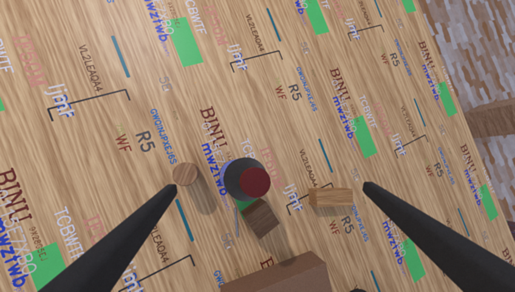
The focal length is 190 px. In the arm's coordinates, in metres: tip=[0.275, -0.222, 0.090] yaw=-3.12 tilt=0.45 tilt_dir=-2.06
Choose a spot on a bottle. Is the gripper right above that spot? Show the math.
Bottle: pixel (248, 181)
Where the gripper would land: (245, 179)
Gap right in the picture ≈ 0.003 m
Gap up in the picture ≈ -0.002 m
Picture right, in the arm's axes = (cos(yaw), sin(yaw)) = (cos(-3.12), sin(-3.12)) = (-1.000, -0.022)
Picture up, in the arm's axes = (-sin(yaw), cos(yaw)) = (0.022, -1.000)
Move = gap right × picture right + gap up × picture up = 0.003 × (-1.000, -0.022) + (-0.002) × (0.022, -1.000) = (-0.003, 0.002) m
New position = tip + move = (0.275, -0.222) + (-0.003, 0.002) = (0.272, -0.220) m
Distance to move = √((-0.003)² + 0.002²) = 0.004 m
Lined up (within 0.02 m)? 0.004 < 0.02, so yes
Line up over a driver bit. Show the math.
Driver bit: pixel (236, 221)
Where the gripper would land: (245, 179)
Gap right in the picture ≈ 0.014 m (measured in the arm's xy plane; from this camera angle, the point appears left of the landing spot)
Gap up in the picture ≈ -0.087 m
Picture right, in the arm's axes = (cos(yaw), sin(yaw)) = (cos(-3.12), sin(-3.12)) = (-1.000, -0.022)
Picture up, in the arm's axes = (-sin(yaw), cos(yaw)) = (0.022, -1.000)
Move = gap right × picture right + gap up × picture up = 0.014 × (-1.000, -0.022) + (-0.087) × (0.022, -1.000) = (-0.016, 0.087) m
New position = tip + move = (0.275, -0.222) + (-0.016, 0.087) = (0.259, -0.135) m
Distance to move = √((-0.016)² + 0.087²) = 0.088 m
Lined up before the move (within 0.02 m)? 0.088 ≥ 0.02, so no
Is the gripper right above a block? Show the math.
Block: pixel (260, 218)
Where the gripper would land: (245, 179)
Gap right in the picture ≈ 0.048 m
Gap up in the picture ≈ -0.073 m
Picture right, in the arm's axes = (cos(yaw), sin(yaw)) = (cos(-3.12), sin(-3.12)) = (-1.000, -0.022)
Picture up, in the arm's axes = (-sin(yaw), cos(yaw)) = (0.022, -1.000)
Move = gap right × picture right + gap up × picture up = 0.048 × (-1.000, -0.022) + (-0.073) × (0.022, -1.000) = (-0.050, 0.072) m
New position = tip + move = (0.275, -0.222) + (-0.050, 0.072) = (0.225, -0.150) m
Distance to move = √((-0.050)² + 0.072²) = 0.088 m
Lined up (within 0.02 m)? 0.088 ≥ 0.02, so no
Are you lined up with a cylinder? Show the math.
Cylinder: pixel (185, 173)
Where the gripper would land: (245, 179)
Gap right in the picture ≈ -0.068 m
Gap up in the picture ≈ 0.002 m
Picture right, in the arm's axes = (cos(yaw), sin(yaw)) = (cos(-3.12), sin(-3.12)) = (-1.000, -0.022)
Picture up, in the arm's axes = (-sin(yaw), cos(yaw)) = (0.022, -1.000)
Move = gap right × picture right + gap up × picture up = -0.068 × (-1.000, -0.022) + 0.002 × (0.022, -1.000) = (0.068, -0.001) m
New position = tip + move = (0.275, -0.222) + (0.068, -0.001) = (0.343, -0.223) m
Distance to move = √(0.068² + (-0.001)²) = 0.068 m
Lined up (within 0.02 m)? 0.068 ≥ 0.02, so no
